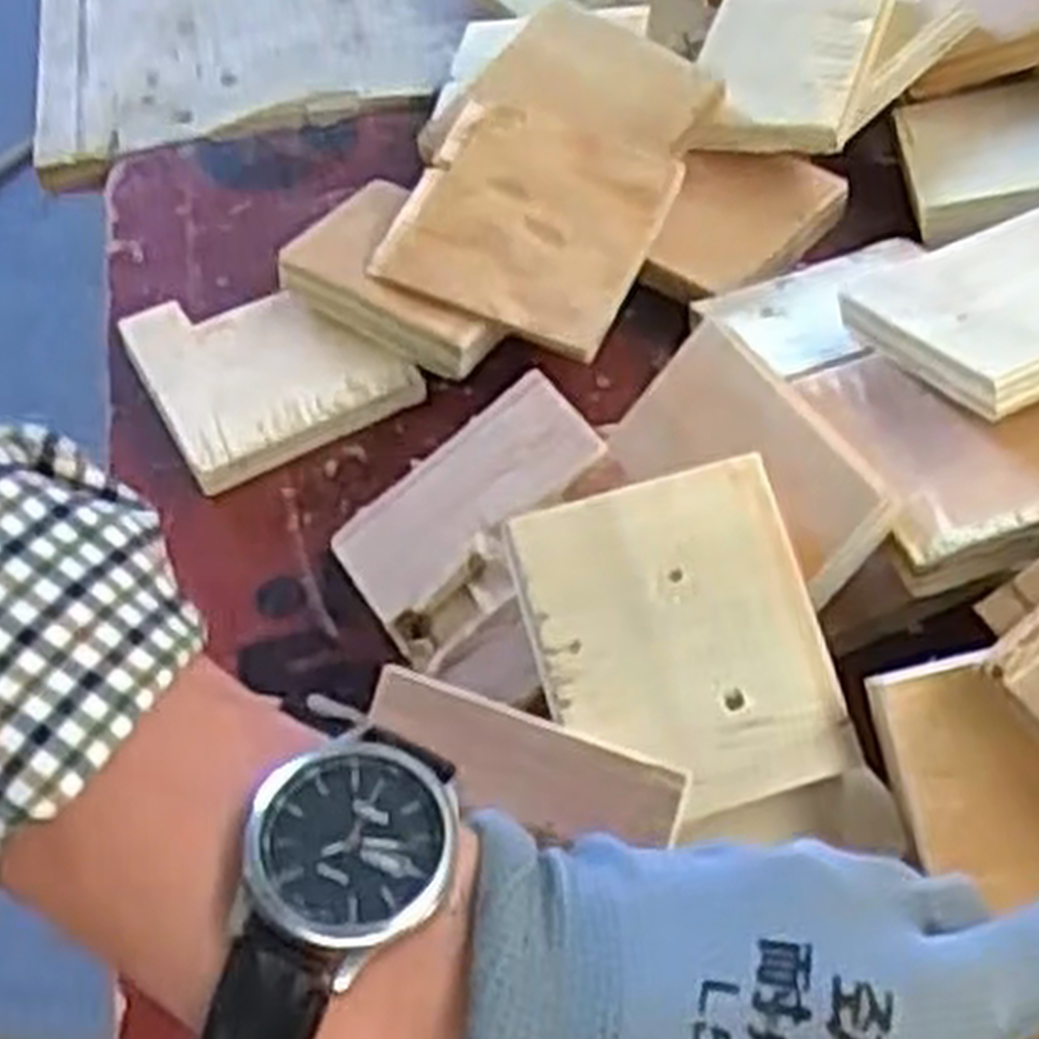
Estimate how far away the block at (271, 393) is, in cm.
53.7
